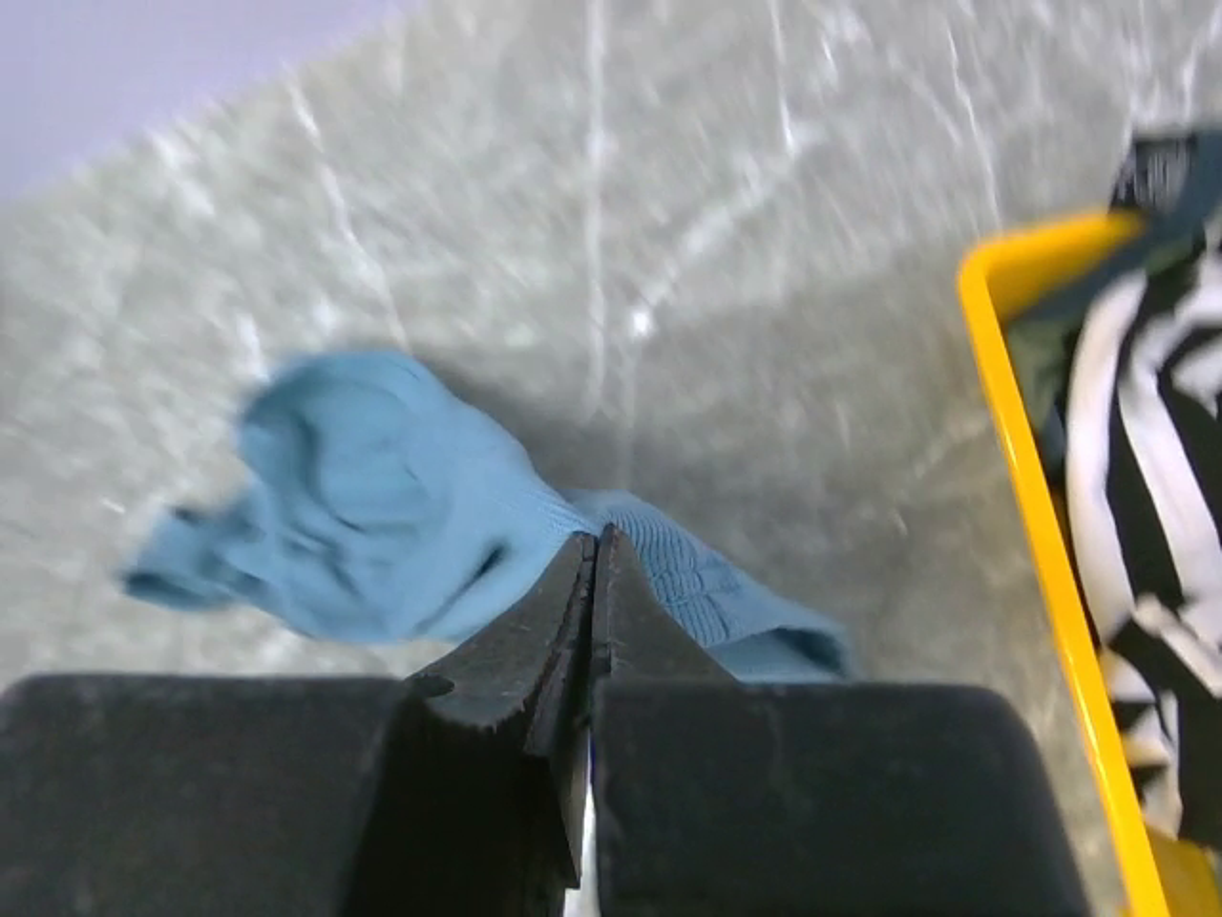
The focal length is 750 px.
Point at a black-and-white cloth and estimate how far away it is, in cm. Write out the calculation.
Location: (1142, 428)
Endpoints: (1143, 272), (1143, 807)
Span in the image = 807 - 272 = 535 px
Physical span ≈ 24.1 cm
Distance = focal length · physical span / span in the image = 750 · 24.1 / 535 = 33.8 cm
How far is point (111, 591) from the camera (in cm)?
53.4
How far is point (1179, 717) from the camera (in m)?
0.326
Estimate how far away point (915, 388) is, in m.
0.401
